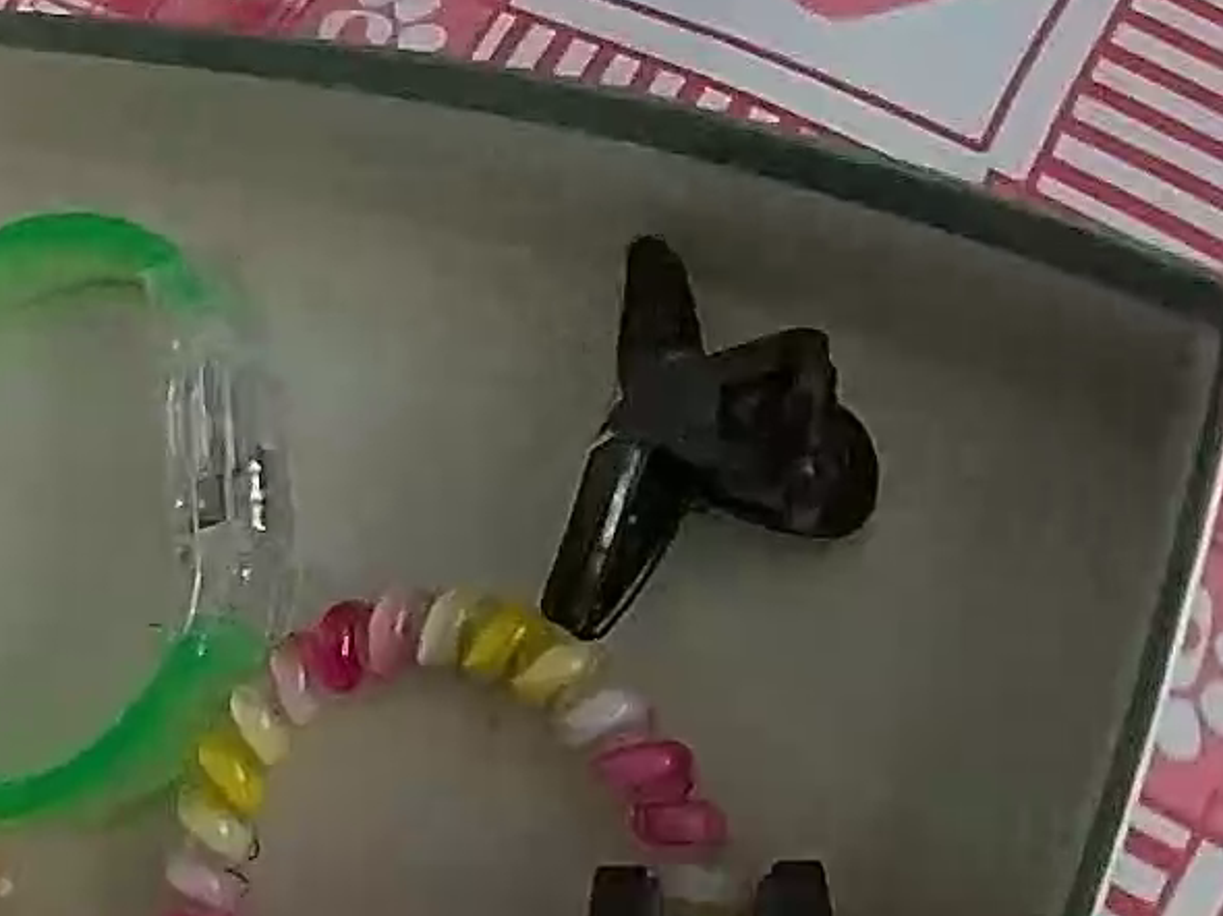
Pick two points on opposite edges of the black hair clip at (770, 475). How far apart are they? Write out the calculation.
Actual size ≈ 2.8 cm
Edge pixels: (602, 434), (873, 501)
Apparent size = √((873 - 602)² + (501 - 434)²) = 279 px
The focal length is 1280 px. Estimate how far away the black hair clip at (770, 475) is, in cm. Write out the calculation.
Depth = focal length × actual size / apparent size = 1280 × 2.8 / 279 = 12.8 cm
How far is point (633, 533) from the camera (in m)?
0.126
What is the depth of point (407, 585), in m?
0.137
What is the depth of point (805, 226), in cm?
11.8
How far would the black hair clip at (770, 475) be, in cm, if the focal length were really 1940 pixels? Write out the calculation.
Depth = focal length × actual size / apparent size = 1940 × 2.8 / 279 = 19.5 cm
